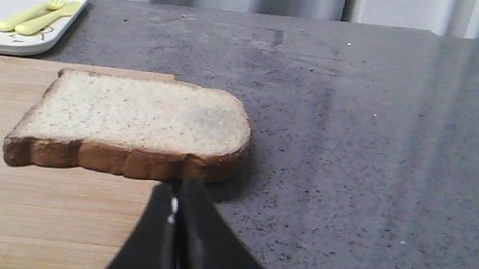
Please report the left/right offset of the thick pale bread slice @ <133, 127> from the gripper.
[a] right 28 mm [b] left 28 mm
Answer: [b]
If the gripper moves 300 mm in the direction it points, is it still short of the thick pale bread slice @ <133, 127>, or not?
[a] No [b] Yes
Answer: [a]
